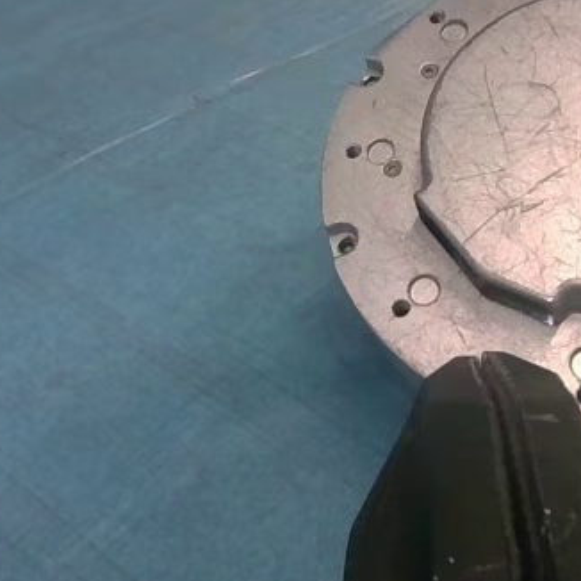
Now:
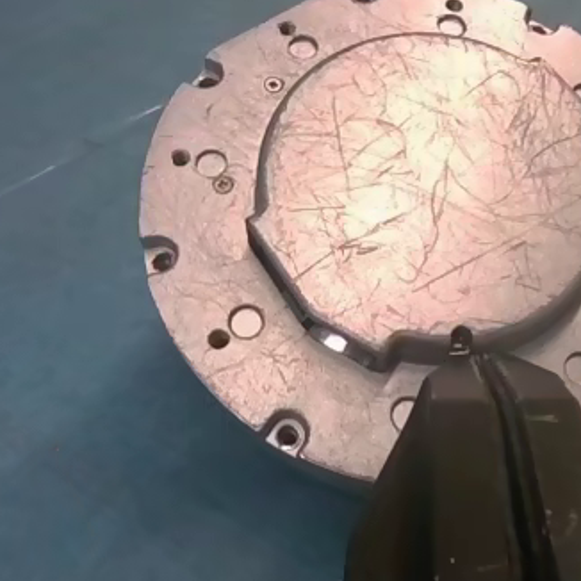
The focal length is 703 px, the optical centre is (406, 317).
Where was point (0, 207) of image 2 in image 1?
[120, 150]
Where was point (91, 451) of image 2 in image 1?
[193, 351]
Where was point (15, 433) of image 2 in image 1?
[128, 332]
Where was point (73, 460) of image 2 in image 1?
[178, 357]
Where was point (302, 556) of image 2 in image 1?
[374, 448]
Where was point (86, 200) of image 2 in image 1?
[194, 146]
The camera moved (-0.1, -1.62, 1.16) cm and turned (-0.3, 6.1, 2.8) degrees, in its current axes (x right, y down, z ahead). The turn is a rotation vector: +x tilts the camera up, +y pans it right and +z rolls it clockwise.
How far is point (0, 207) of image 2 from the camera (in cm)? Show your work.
In image 1: (120, 150)
Lens distortion: too large to triangulate
Estimated depth ~ 17.8 cm
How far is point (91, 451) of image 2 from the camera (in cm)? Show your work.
In image 1: (193, 351)
Lens distortion: small
With the camera's turn undone = (193, 351) rotated by (0.3, -6.1, -2.8) degrees = (110, 361)
Parallax in y = 361 - 451 = -90 px
Pixels from centre = 361 - 317 = 44 px
Depth = (focal length * move down - pixels from centre * move ahead) / parallax = (703 * (-1.62) - 44 * 1.16) / (-90) = (-1138.86 - 51.04) / (-90) = -1189.9 / (-90) = 13.2 cm
